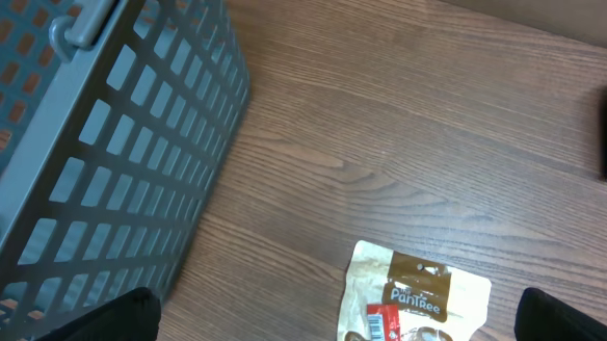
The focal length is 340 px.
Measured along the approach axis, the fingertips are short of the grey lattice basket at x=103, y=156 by 0.120 metres.
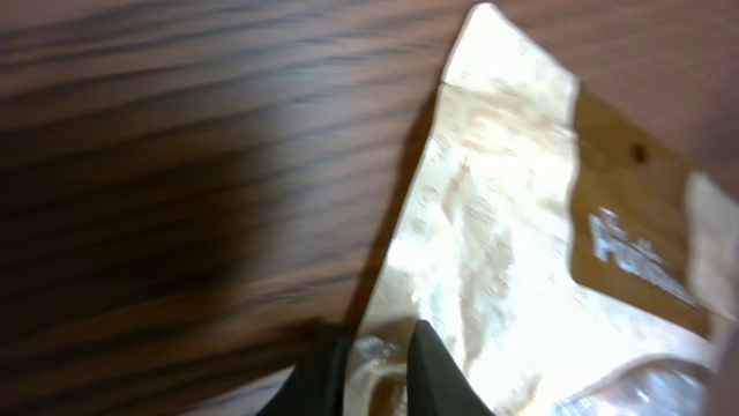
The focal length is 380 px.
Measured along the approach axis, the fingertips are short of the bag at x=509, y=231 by 0.015 metres.
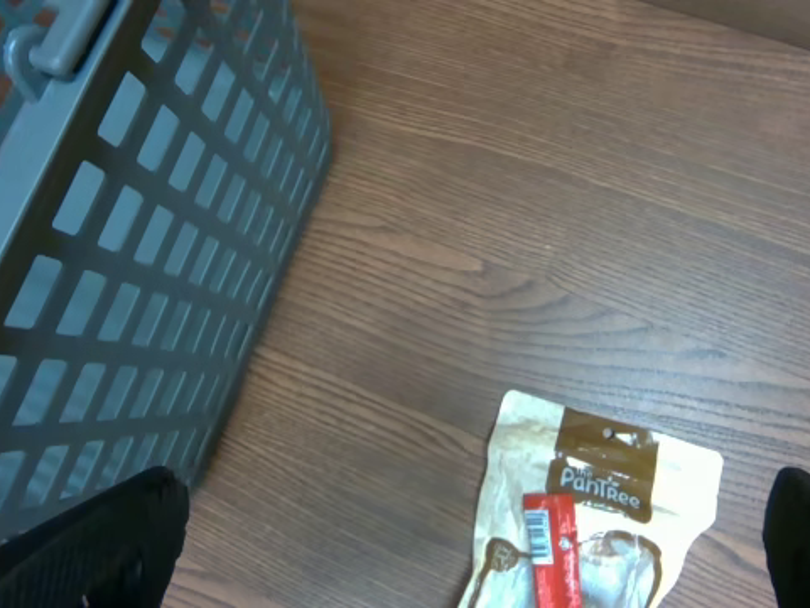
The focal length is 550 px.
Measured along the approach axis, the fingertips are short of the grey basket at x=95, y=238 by 0.120 metres.
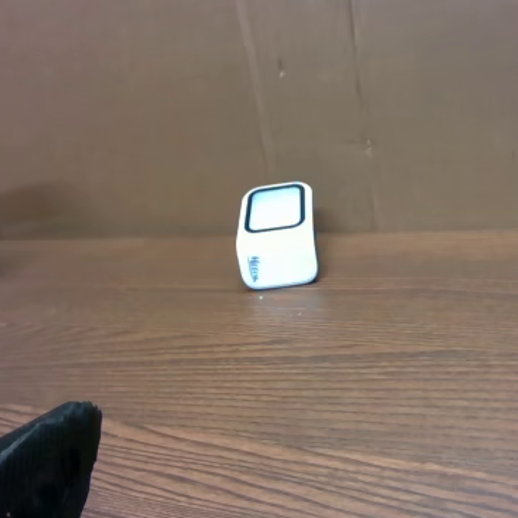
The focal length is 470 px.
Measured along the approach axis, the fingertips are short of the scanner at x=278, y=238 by 0.412 metres.
